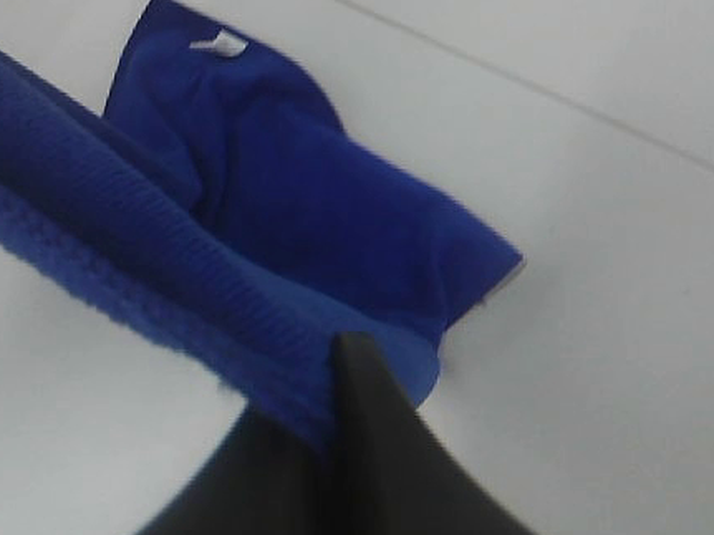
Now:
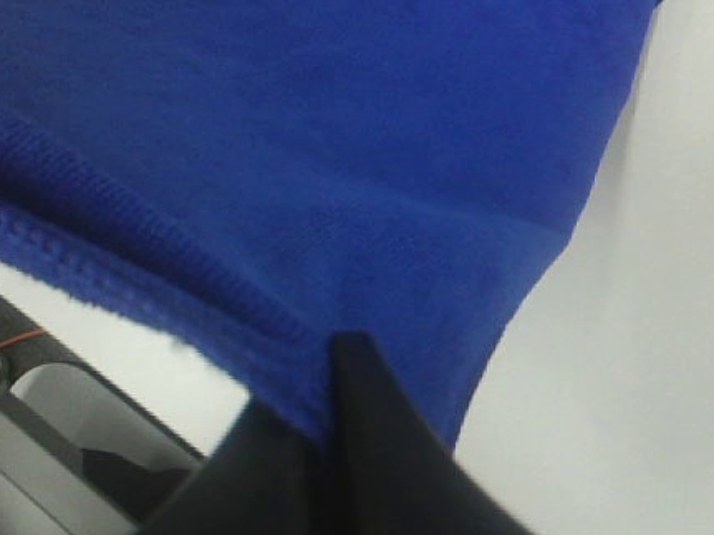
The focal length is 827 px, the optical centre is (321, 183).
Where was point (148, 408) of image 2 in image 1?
out of view
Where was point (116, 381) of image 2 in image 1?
out of view
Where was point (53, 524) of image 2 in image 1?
out of view
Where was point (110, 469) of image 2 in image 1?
out of view
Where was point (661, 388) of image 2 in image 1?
out of view
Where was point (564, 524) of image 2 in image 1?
out of view
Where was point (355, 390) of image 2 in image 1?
on the gripper
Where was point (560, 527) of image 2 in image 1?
out of view
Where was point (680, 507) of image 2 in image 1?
out of view
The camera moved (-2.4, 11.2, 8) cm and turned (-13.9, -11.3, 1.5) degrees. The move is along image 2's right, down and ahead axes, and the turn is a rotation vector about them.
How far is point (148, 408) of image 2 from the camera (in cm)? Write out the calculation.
Match in image 1: out of view, so can't triangulate
Estimated depth ~ 46.2 cm
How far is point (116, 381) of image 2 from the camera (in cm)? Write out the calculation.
Match in image 1: out of view, so can't triangulate
Estimated depth ~ 46.9 cm
